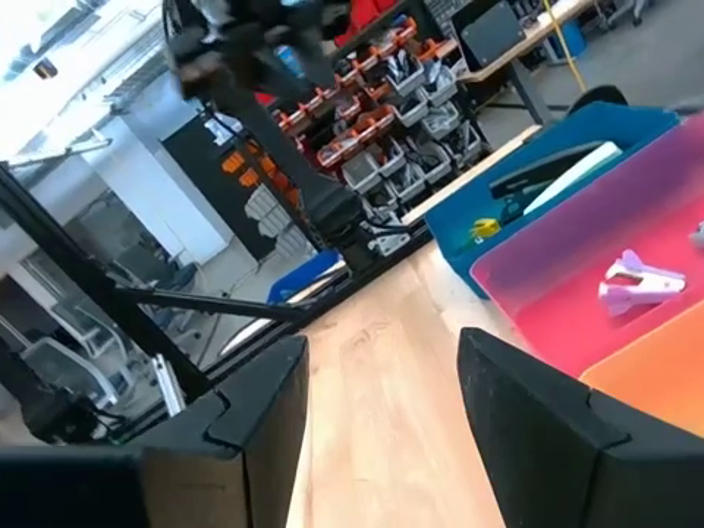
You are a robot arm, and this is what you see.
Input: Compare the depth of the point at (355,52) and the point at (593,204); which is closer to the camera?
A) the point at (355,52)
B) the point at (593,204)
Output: B
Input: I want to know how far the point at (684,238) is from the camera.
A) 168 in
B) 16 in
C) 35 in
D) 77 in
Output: B
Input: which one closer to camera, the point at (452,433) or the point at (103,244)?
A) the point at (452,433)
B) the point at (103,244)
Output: A
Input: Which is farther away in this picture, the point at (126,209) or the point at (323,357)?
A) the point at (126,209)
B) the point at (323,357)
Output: A
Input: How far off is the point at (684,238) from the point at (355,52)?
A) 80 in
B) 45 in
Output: A
